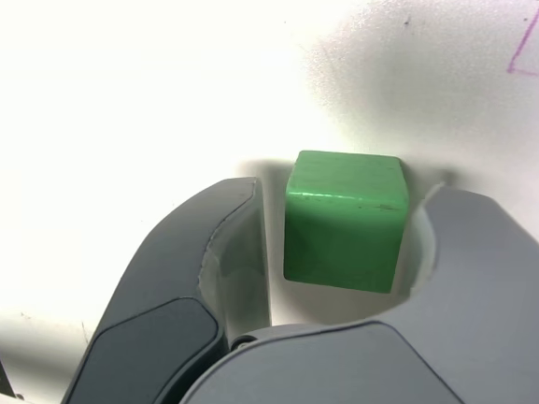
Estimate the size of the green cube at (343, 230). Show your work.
Actual size: about 5.3 cm
Endpoints: (339, 286), (350, 154)
Size in pixels = sqrt((350 - 339)^2 + (286 - 154)^2) = 132 px
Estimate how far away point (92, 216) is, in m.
0.202
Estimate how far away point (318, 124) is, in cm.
14.9
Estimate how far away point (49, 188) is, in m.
0.200
